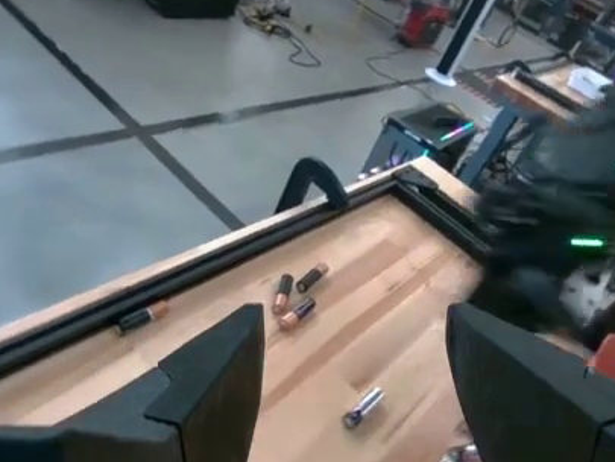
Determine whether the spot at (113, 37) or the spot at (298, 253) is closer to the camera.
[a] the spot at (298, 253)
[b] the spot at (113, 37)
a

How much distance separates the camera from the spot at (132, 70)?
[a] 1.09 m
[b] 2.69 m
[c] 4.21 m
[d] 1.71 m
b

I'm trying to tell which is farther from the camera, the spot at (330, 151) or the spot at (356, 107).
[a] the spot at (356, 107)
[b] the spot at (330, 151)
a

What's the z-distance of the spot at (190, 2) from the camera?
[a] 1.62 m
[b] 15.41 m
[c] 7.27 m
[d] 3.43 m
d

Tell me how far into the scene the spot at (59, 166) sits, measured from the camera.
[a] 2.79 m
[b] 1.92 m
b

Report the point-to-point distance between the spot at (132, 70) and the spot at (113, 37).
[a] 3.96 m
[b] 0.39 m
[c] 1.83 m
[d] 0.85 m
b

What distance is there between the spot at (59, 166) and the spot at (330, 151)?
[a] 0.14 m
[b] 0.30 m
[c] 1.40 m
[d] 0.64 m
c

